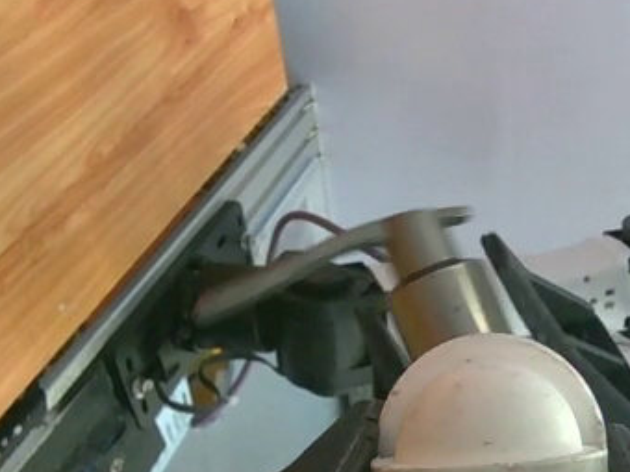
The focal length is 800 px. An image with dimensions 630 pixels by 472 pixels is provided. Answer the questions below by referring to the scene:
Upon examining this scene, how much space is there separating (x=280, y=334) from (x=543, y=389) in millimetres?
443

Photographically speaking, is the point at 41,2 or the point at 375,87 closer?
the point at 41,2

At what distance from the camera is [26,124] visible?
449mm

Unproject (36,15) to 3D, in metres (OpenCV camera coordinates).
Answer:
(-0.134, -0.108, 0.454)

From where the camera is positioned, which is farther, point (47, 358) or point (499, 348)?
point (47, 358)

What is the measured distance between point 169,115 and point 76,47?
0.103 meters

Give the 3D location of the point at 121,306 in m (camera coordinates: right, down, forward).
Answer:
(-0.115, 0.045, 0.530)

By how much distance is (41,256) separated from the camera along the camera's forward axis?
1.516 ft

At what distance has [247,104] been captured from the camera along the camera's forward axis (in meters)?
0.697

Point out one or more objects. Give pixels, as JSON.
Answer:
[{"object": "tap", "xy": [443, 289]}]

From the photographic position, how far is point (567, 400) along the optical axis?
4.32 inches

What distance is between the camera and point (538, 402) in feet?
0.350

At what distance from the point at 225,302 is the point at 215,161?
0.433 feet

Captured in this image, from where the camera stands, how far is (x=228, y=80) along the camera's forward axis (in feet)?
2.169

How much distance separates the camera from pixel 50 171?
467 millimetres

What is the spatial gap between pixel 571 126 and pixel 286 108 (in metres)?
0.271

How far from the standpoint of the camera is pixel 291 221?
792 mm

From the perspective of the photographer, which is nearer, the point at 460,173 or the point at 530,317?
the point at 530,317
